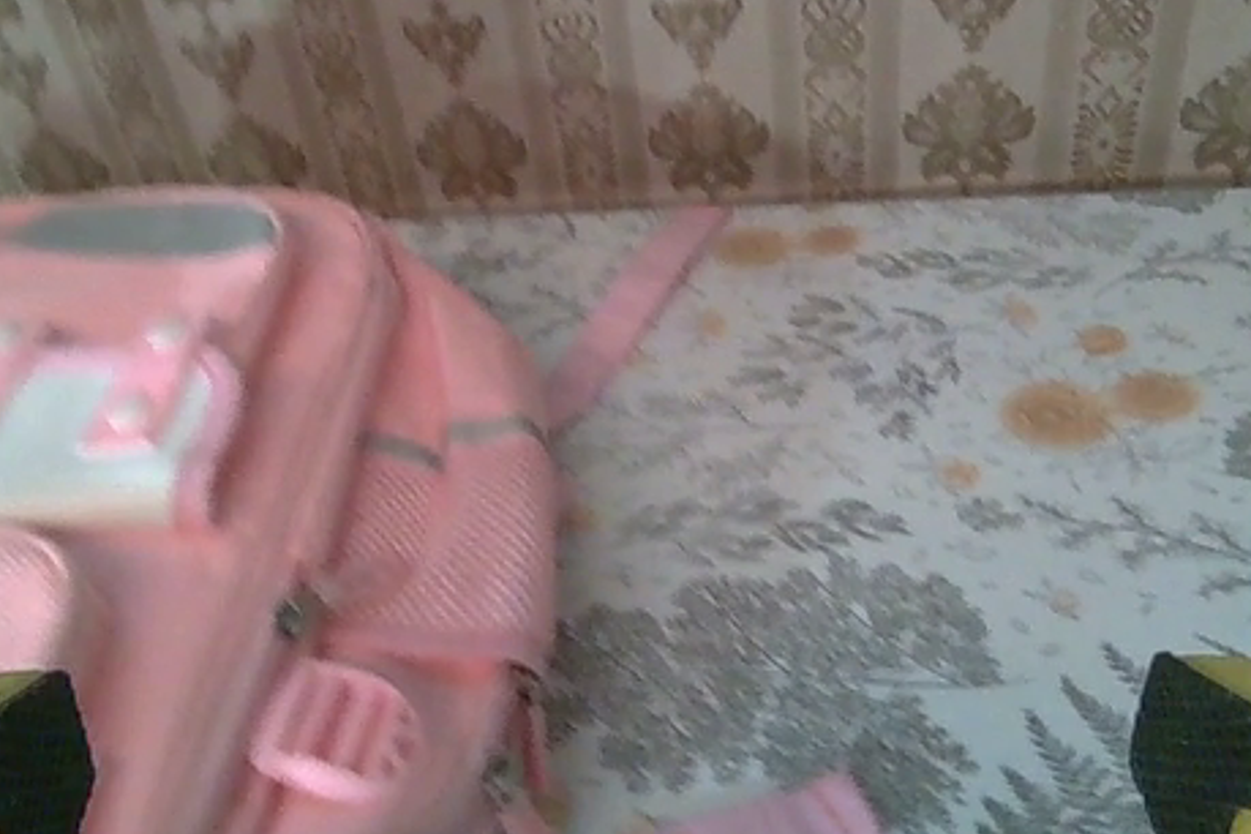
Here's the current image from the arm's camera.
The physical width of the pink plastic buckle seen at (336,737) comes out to 4 cm.
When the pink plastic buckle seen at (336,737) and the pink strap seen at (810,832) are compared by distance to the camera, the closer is the pink plastic buckle.
